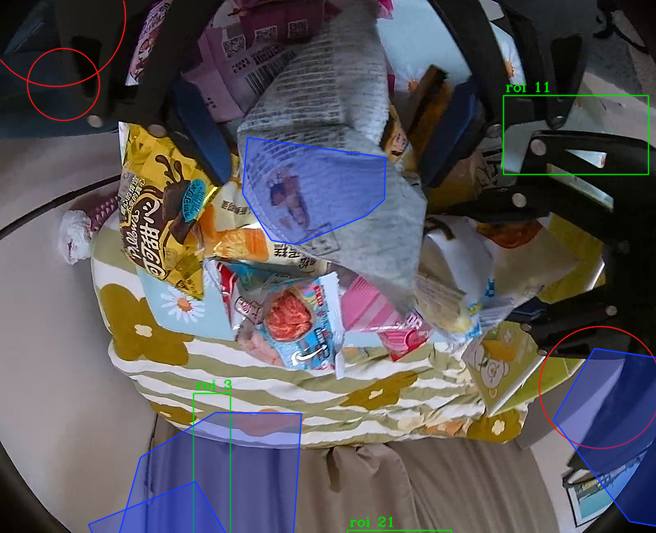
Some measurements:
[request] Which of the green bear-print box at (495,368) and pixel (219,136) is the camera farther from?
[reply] green bear-print box at (495,368)
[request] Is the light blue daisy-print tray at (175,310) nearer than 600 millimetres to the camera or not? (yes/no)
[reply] yes
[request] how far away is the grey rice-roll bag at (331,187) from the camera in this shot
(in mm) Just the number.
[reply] 79
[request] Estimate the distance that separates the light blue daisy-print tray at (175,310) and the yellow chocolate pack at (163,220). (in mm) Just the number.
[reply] 170
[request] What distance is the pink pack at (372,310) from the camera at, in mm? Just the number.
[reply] 186
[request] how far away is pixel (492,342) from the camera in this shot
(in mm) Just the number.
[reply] 275
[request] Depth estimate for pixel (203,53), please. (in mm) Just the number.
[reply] 72
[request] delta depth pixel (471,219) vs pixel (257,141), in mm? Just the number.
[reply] 26
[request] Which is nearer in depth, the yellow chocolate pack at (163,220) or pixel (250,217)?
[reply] yellow chocolate pack at (163,220)
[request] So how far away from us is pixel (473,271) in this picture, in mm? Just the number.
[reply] 109
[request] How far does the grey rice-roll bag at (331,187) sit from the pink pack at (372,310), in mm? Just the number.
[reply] 130
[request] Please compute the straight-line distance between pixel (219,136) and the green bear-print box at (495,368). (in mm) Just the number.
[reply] 376
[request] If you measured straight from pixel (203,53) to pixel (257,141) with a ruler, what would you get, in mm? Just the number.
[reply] 53
